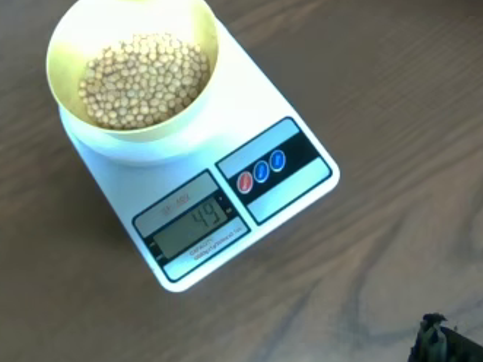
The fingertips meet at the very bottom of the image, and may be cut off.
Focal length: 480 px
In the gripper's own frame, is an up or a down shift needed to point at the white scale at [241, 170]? down
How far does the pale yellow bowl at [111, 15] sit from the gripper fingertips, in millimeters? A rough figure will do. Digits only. 303
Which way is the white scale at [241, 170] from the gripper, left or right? right
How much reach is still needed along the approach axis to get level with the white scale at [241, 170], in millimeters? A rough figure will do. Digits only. 243
